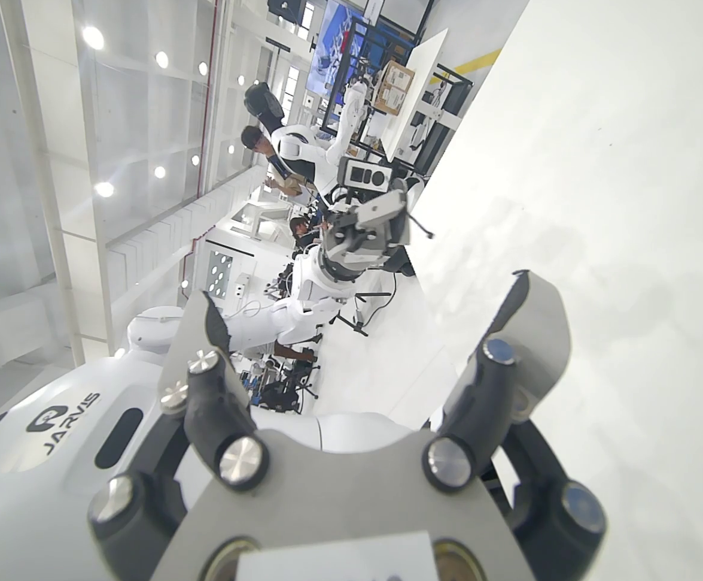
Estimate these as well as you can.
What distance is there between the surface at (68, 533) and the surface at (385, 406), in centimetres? About 169.7 cm.
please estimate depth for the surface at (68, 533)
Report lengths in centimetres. Looks like 29.3 cm.
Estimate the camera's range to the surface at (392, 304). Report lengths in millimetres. The camera is 2144 mm from the surface at (392, 304).
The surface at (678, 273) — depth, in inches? Roughly 6.1 in.
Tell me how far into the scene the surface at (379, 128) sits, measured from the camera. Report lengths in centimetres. Looks like 199.1 cm.
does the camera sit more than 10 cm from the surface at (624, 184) yes
